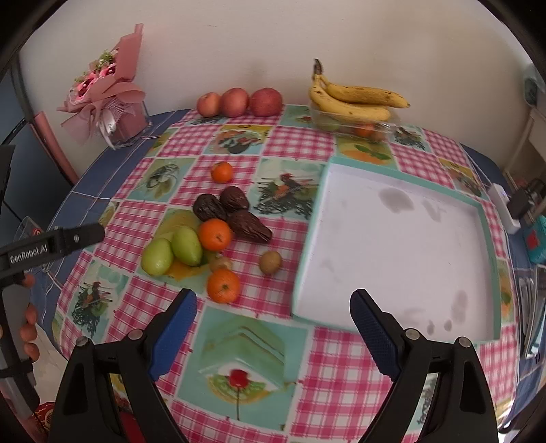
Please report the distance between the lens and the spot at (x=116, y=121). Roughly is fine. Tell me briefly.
Around 13 inches.

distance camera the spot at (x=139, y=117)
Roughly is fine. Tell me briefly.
Around 17 inches.

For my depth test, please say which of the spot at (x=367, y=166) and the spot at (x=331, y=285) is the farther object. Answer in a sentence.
That would be the spot at (x=367, y=166).

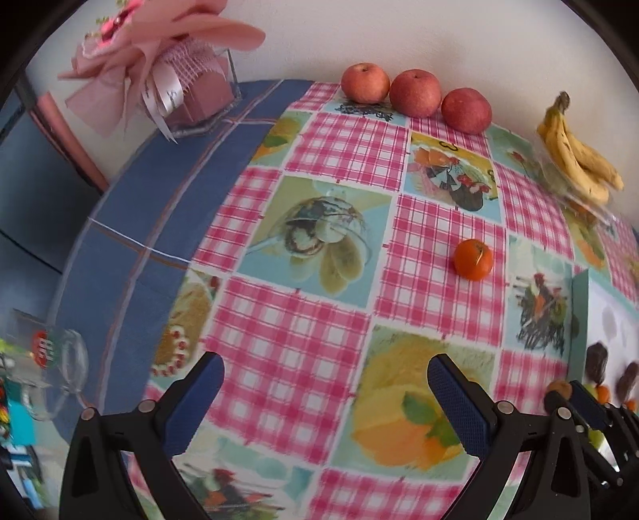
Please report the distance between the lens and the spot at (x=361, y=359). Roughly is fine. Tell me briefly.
Around 7 inches.

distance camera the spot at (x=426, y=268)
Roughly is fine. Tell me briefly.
Around 7 inches.

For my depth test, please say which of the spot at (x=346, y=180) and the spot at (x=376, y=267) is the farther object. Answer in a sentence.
That would be the spot at (x=346, y=180).

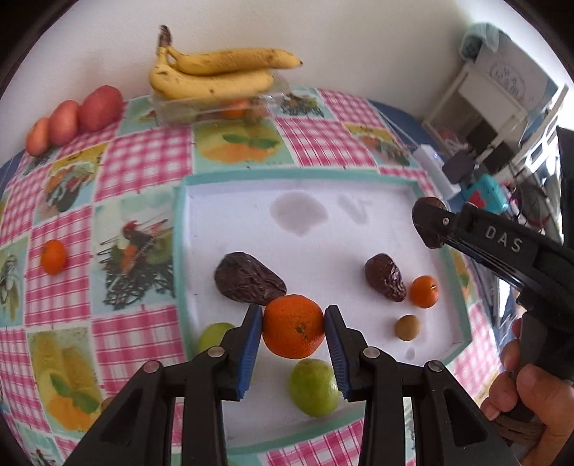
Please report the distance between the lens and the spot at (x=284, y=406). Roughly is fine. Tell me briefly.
Around 6 inches.

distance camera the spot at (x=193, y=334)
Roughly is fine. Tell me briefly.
Around 6 inches.

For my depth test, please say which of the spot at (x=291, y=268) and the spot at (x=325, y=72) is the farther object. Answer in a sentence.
That would be the spot at (x=325, y=72).

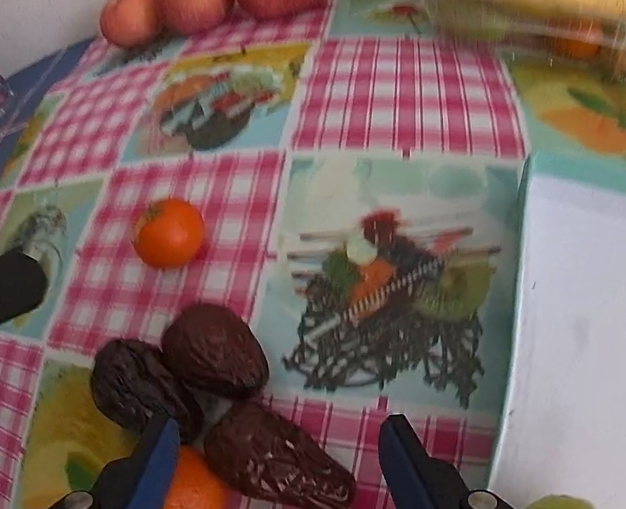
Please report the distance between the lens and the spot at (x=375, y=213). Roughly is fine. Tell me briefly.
Around 7 inches.

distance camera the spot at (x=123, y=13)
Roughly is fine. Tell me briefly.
Around 12 inches.

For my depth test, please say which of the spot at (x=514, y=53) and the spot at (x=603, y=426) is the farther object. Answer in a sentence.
That would be the spot at (x=514, y=53).

